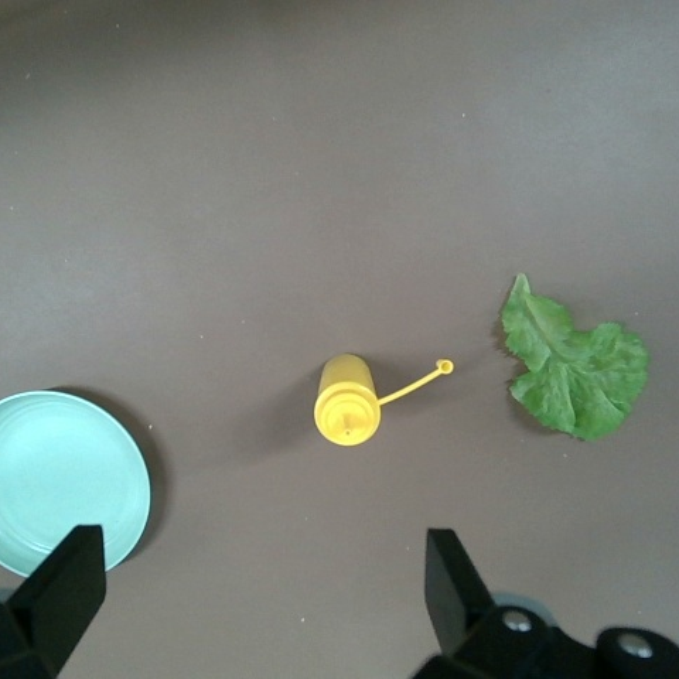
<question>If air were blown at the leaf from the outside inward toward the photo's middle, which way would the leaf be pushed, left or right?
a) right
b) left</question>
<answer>b) left</answer>
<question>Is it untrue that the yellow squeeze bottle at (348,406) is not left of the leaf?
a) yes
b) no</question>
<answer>a) yes</answer>
